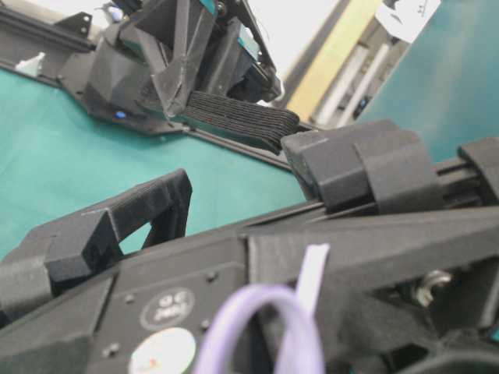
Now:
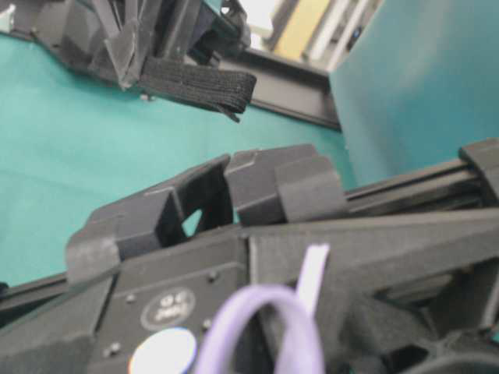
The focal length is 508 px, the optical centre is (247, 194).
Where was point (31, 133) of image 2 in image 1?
[49, 172]
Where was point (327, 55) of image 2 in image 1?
[333, 121]
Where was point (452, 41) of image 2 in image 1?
[460, 110]
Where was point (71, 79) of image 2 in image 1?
[90, 124]
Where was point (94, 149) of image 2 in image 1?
[108, 191]
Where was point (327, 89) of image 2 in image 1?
hidden
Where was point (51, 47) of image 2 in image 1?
[74, 93]
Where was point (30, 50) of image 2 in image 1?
[55, 95]
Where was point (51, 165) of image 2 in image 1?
[65, 204]
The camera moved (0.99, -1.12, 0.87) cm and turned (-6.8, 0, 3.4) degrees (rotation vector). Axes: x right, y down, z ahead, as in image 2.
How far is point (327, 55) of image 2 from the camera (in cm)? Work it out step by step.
In image 1: (333, 121)
Lens distortion: small
Corrected for the turn = (333, 121) rotated by (6.8, 0, -3.4) degrees = (329, 53)
Shift in x = 329 - 327 = 2 px, too small to triangulate
Estimated depth ~ 243.1 cm
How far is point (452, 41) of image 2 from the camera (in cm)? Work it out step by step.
In image 1: (460, 110)
Lens distortion: small
Corrected for the turn = (460, 110) rotated by (6.8, 0, -3.4) degrees = (459, 34)
Shift in x = 459 - 452 = 7 px, too small to triangulate
Estimated depth ~ 55.6 cm
